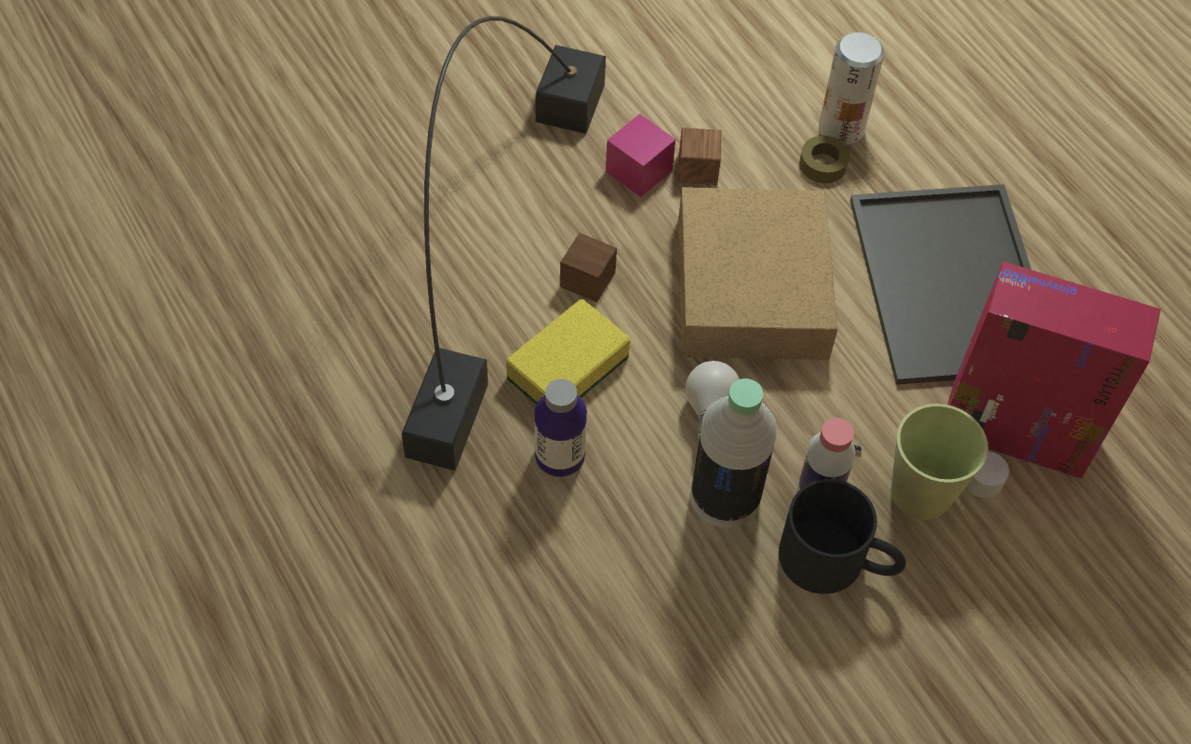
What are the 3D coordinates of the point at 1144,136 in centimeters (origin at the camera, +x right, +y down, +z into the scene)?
(63.8, -27.4, 184.7)

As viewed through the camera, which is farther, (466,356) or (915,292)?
(915,292)

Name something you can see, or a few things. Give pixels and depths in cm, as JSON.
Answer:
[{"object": "bottle", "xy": [829, 453], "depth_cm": 148.7}]

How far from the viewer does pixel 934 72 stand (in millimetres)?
1893

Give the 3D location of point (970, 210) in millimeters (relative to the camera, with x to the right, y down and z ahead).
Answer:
(418, -180, 1776)

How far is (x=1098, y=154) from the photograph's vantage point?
183.0 centimetres

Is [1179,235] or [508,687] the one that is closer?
[508,687]

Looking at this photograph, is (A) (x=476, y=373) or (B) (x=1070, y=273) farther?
(B) (x=1070, y=273)

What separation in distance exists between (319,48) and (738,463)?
0.787m

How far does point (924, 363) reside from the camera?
166.3 cm

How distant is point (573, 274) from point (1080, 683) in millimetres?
646

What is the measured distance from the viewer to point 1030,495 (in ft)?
5.196

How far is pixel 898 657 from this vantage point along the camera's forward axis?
4.874 ft

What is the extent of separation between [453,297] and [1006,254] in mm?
605

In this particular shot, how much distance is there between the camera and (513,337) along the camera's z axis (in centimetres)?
167.0

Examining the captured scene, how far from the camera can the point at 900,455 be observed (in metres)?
1.493

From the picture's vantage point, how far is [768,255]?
1.666m

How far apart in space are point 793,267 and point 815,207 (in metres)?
0.085
